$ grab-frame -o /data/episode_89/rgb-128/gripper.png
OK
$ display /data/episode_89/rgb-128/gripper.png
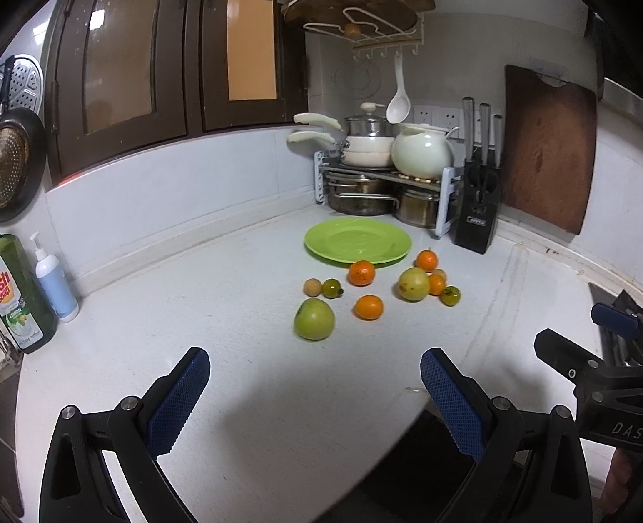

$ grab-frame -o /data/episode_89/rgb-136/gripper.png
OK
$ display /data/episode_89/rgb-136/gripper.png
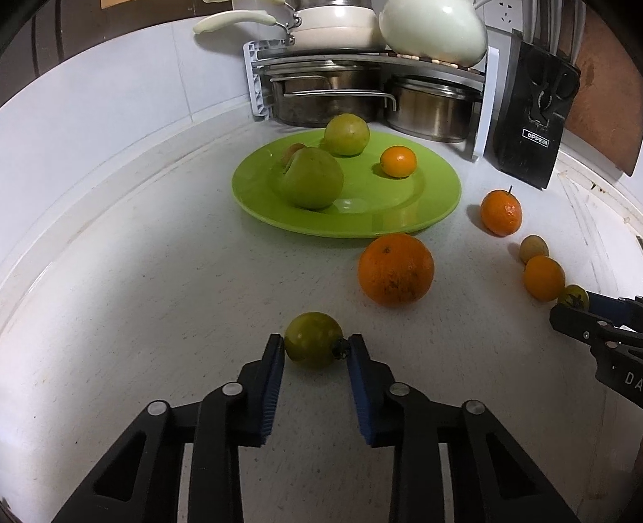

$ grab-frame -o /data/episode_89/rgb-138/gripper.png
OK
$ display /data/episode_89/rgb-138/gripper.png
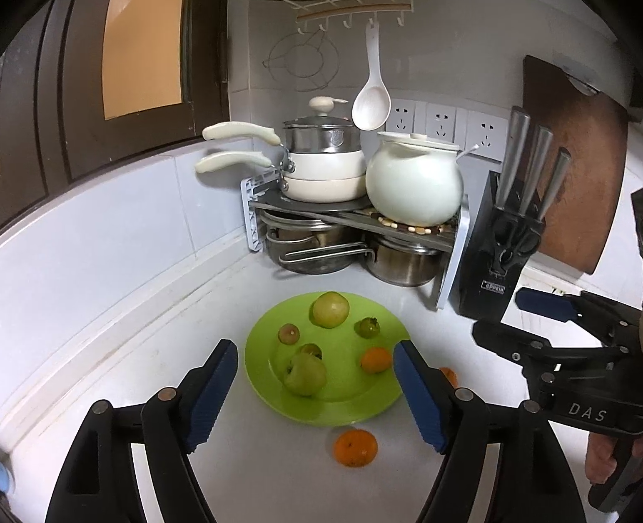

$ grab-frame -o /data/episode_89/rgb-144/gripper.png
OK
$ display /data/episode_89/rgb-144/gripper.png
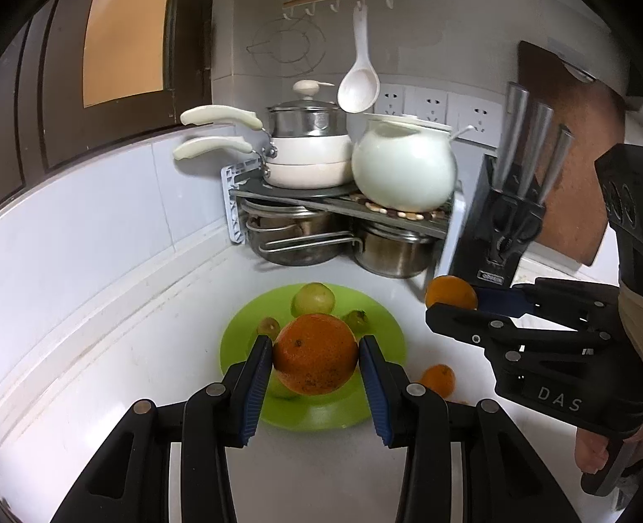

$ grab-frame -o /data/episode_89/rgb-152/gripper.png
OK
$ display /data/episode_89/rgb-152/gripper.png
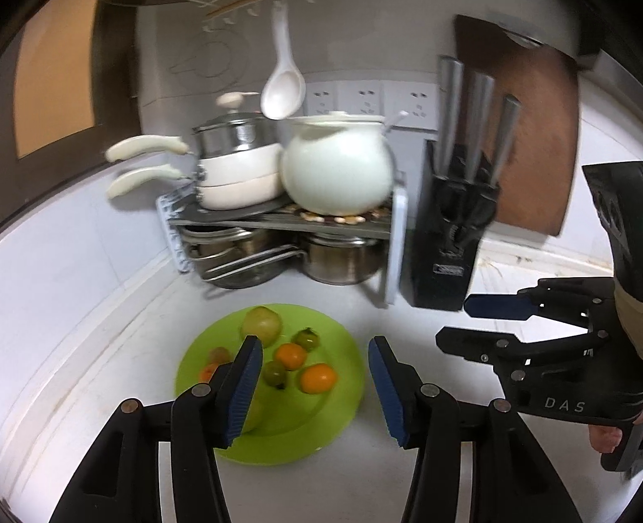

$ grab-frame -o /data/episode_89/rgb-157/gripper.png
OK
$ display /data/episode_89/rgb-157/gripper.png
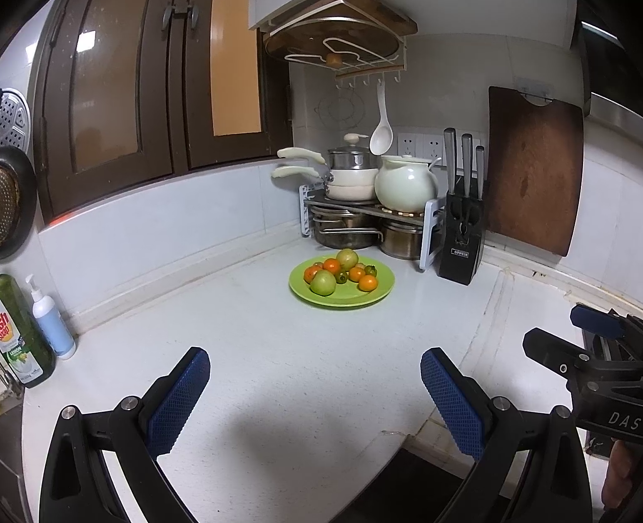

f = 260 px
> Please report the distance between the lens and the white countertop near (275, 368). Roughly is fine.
336 millimetres
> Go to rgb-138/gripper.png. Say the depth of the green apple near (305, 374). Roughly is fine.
252 millimetres
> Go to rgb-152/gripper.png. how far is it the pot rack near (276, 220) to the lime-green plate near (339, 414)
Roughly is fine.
252 millimetres
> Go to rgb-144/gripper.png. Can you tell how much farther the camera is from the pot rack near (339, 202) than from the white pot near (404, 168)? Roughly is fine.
81 millimetres
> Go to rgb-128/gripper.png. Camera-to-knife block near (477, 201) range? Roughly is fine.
469 millimetres
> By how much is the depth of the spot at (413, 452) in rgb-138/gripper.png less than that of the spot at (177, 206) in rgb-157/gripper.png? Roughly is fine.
315 millimetres
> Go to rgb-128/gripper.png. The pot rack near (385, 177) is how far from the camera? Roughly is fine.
584 millimetres
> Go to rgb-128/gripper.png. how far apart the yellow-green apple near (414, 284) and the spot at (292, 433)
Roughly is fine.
251 millimetres
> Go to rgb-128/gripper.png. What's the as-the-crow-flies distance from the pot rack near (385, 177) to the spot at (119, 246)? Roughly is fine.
638 millimetres
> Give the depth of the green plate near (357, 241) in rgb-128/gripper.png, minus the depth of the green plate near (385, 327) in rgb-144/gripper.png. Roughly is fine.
233 millimetres
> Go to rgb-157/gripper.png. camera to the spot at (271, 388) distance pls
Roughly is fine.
303 millimetres
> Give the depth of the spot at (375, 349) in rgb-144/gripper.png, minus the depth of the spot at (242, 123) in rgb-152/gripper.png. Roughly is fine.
-229 millimetres
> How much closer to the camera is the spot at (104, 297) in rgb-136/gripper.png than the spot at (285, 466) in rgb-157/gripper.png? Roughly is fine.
43 millimetres
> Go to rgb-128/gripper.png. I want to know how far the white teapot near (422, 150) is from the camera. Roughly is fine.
496 millimetres
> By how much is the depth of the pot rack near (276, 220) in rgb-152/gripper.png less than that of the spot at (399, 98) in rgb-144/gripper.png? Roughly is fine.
69 millimetres
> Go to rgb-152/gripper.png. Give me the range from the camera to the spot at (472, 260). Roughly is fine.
308 millimetres
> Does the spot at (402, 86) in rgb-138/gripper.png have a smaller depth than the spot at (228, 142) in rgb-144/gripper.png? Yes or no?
no
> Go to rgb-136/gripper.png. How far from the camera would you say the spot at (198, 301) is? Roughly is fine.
154 millimetres
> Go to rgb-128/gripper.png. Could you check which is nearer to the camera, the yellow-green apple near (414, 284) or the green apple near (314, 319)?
the green apple
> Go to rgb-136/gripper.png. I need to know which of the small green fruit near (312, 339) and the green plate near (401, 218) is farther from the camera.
the green plate
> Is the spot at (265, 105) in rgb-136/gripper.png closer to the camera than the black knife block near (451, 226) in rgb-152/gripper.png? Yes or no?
no
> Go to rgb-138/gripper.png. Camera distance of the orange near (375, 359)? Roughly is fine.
285 millimetres
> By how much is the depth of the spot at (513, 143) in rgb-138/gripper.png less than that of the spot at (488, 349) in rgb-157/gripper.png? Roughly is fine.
129 millimetres
